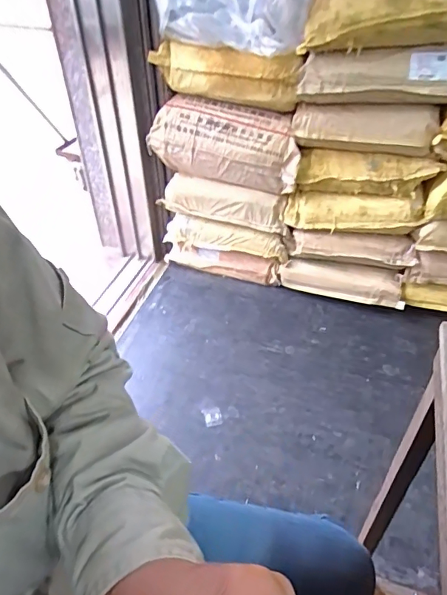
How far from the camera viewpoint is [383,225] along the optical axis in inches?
52.98

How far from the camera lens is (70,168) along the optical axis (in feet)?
6.724

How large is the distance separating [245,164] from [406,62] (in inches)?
19.23

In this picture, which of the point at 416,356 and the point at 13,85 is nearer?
the point at 416,356

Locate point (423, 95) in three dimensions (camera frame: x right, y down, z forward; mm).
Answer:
(506, -512, 1141)

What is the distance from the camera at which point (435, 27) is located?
3.485 ft

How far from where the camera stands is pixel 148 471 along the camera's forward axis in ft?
0.910

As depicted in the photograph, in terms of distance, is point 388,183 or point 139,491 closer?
point 139,491

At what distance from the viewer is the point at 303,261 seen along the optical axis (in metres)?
1.505

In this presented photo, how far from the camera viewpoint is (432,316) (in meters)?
1.447

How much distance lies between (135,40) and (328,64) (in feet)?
1.711

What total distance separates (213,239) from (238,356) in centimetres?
40.0

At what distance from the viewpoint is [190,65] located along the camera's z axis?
49.77 inches

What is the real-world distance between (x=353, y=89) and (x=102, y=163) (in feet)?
2.665

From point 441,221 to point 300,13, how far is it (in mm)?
679

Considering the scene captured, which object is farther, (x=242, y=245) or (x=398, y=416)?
(x=242, y=245)

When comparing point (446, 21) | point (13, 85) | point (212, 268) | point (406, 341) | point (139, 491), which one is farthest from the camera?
point (13, 85)

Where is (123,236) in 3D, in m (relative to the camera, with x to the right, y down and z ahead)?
(-0.360, -0.220, 1.670)

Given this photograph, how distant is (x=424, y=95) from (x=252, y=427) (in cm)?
96.9

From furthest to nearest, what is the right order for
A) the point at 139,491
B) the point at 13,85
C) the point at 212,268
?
the point at 13,85 > the point at 212,268 > the point at 139,491

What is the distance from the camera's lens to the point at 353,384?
1.297 metres

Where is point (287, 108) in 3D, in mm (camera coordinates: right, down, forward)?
(181, -531, 1278)

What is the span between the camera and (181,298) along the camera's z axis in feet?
5.226
